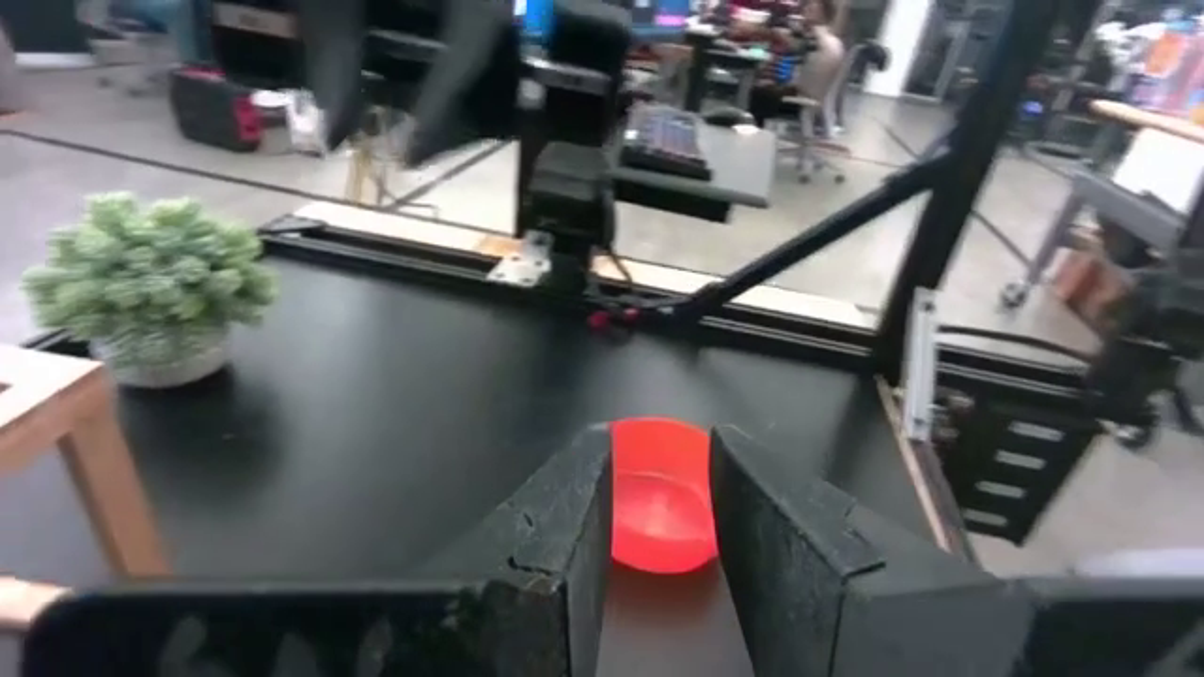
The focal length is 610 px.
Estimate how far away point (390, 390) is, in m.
0.54
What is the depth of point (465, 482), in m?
0.46
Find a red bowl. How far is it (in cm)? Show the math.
Location: (657, 493)
Endpoints: (662, 417), (665, 573)
Span in pixels = √((665 − 662)² + (573 − 417)²) = 156 px
True span ≈ 11.9 cm
Distance from the camera = focal length × true span / span in pixels = 610 × 11.9 / 156 = 46.5 cm
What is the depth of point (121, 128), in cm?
372.7
